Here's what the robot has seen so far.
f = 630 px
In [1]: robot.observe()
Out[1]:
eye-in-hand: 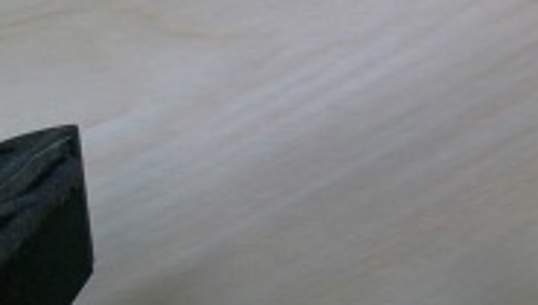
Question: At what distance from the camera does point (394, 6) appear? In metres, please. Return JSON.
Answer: {"estimate_m": 0.137}

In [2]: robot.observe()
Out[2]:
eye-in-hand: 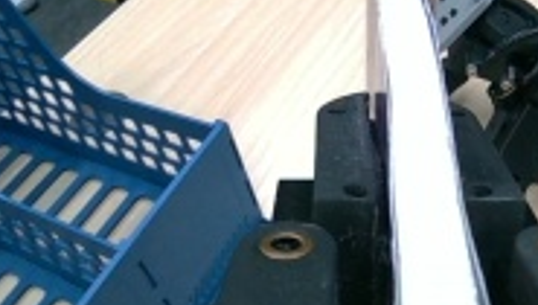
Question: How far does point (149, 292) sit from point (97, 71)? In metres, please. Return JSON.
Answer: {"estimate_m": 0.275}

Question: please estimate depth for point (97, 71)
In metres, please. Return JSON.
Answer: {"estimate_m": 0.546}

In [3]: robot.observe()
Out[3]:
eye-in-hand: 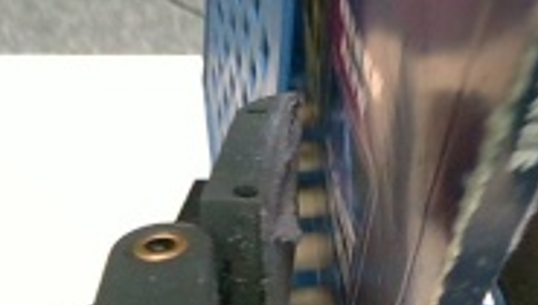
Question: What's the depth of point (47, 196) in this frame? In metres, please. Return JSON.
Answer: {"estimate_m": 0.264}

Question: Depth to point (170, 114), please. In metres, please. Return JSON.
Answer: {"estimate_m": 0.297}

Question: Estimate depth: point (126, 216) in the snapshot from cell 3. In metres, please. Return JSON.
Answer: {"estimate_m": 0.261}

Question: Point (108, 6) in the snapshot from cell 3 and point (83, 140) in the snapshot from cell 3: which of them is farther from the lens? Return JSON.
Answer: {"estimate": "point (108, 6) in the snapshot from cell 3"}

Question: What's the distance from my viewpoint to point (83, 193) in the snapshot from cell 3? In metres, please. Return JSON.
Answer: {"estimate_m": 0.267}

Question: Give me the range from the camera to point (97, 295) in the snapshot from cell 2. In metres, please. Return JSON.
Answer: {"estimate_m": 0.289}

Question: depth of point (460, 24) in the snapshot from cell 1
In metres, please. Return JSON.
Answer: {"estimate_m": 0.135}

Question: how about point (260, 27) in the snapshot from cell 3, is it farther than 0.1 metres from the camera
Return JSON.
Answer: {"estimate": true}

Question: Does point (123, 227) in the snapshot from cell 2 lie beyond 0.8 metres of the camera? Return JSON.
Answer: {"estimate": false}

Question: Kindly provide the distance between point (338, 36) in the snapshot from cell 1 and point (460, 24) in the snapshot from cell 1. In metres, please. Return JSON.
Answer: {"estimate_m": 0.028}

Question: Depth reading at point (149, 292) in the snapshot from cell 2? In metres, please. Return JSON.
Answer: {"estimate_m": 0.324}

